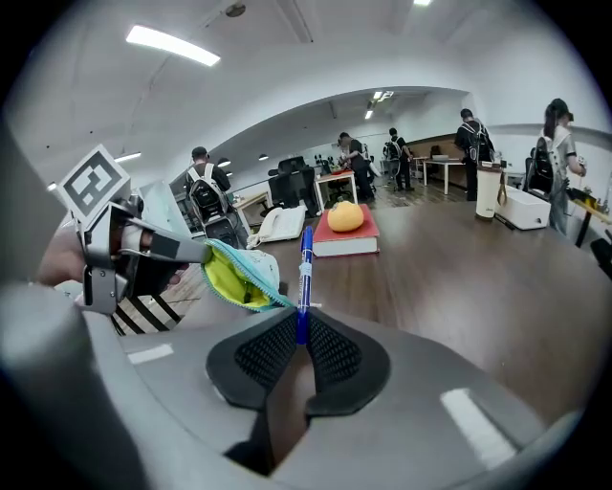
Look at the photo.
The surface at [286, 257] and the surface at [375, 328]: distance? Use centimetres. Straight line: 36.8 centimetres.
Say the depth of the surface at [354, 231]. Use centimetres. Somewhere near 36.6 centimetres.
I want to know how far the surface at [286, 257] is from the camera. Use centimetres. About 42.4 centimetres from the camera.
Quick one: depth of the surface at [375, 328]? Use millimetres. Around 70 millimetres.
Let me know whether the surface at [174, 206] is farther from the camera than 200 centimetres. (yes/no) Yes
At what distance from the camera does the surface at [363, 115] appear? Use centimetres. The camera is 408.6 centimetres from the surface at [363, 115].
